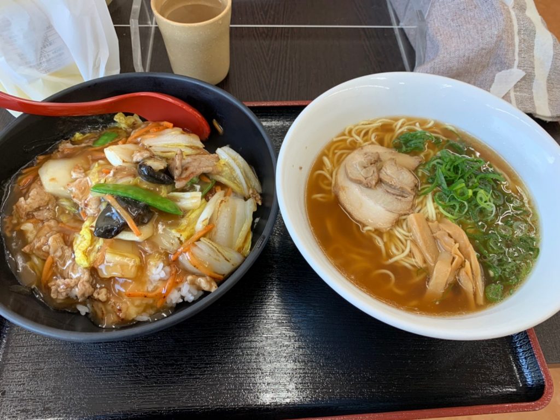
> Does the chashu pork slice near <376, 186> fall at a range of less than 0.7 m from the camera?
yes
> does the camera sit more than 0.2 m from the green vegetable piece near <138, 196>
yes
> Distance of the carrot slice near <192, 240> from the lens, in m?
0.352 m
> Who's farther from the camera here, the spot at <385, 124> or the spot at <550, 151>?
the spot at <385, 124>
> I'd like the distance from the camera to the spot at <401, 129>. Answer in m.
0.415 m
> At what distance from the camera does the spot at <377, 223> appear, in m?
0.376 m
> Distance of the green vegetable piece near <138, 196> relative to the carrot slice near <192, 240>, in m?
0.047 m
